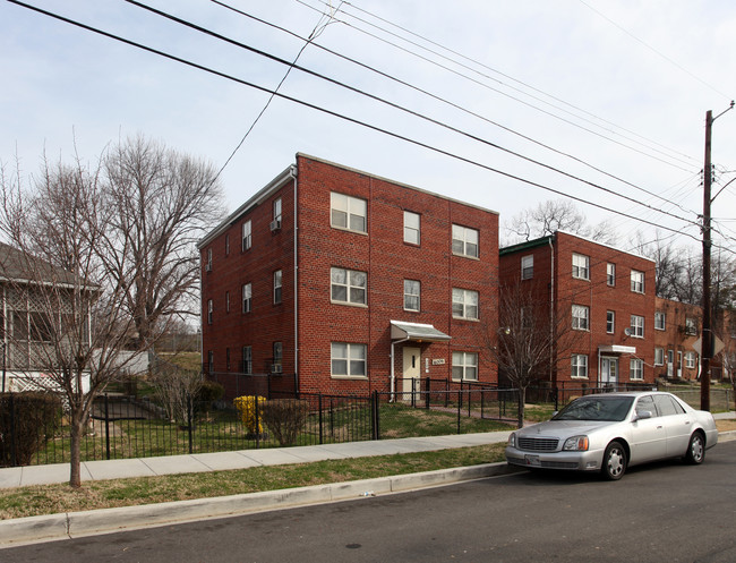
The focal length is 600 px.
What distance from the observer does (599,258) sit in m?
33.1

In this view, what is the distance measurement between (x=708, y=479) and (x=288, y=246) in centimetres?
1576

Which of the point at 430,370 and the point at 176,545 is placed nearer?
the point at 176,545

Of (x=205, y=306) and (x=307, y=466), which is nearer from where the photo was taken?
(x=307, y=466)

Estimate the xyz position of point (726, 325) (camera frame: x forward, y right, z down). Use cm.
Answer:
(4691, 2817, 347)

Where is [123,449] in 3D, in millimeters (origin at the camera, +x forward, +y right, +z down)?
(12586, -5147, 3535)

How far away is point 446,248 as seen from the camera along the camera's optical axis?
25828 mm

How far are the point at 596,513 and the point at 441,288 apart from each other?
18.4 meters

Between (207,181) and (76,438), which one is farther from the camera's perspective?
(207,181)

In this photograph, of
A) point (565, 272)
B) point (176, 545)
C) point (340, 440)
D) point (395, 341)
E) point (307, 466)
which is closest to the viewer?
point (176, 545)

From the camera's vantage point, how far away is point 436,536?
6.40 meters

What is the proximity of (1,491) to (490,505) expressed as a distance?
20.9 feet

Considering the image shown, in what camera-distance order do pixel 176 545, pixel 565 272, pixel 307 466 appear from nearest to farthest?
pixel 176 545 < pixel 307 466 < pixel 565 272

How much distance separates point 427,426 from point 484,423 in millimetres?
1956

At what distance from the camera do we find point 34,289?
8.12 metres

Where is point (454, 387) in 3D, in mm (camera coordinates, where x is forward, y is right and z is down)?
(25328, 3677, 4518)

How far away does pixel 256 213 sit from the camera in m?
25.5

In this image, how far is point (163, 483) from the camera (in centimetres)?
839

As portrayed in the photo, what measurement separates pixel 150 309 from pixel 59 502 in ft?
107

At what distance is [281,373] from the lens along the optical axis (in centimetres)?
2212

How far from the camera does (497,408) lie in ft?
70.2

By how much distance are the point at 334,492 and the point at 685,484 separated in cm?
542

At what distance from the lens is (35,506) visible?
274 inches
